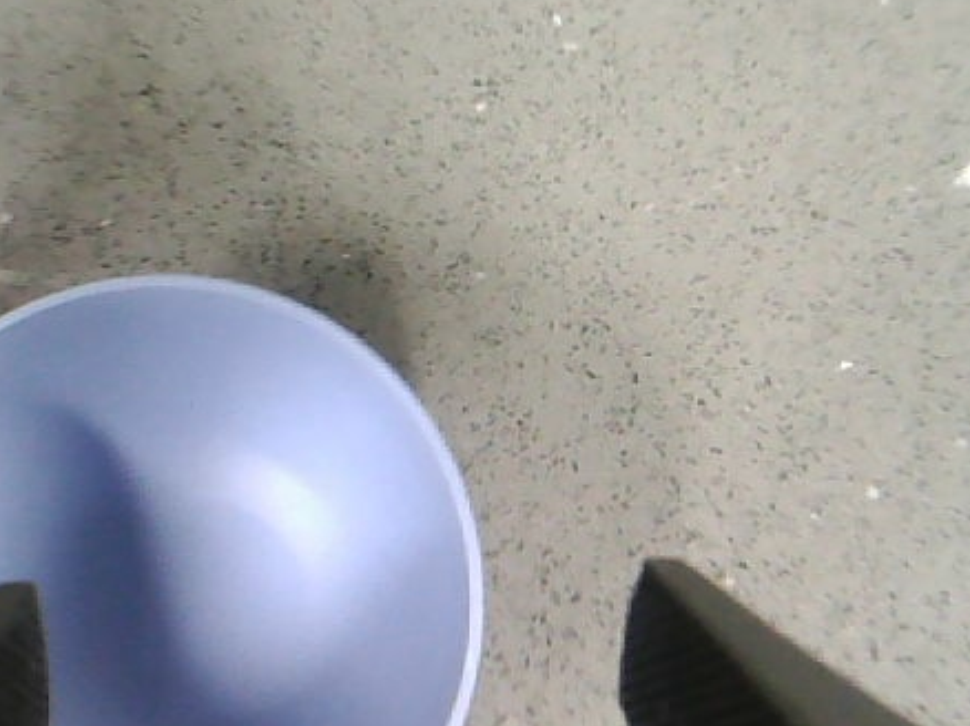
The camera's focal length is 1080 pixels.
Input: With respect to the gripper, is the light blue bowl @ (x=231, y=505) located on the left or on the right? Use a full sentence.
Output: With respect to the fingers, the light blue bowl is located on the left.
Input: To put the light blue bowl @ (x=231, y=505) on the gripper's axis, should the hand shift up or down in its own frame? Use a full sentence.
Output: For pointing at the light blue bowl @ (x=231, y=505), the required vertical shift in the gripper's frame is down.
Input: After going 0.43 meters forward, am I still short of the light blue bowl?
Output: No
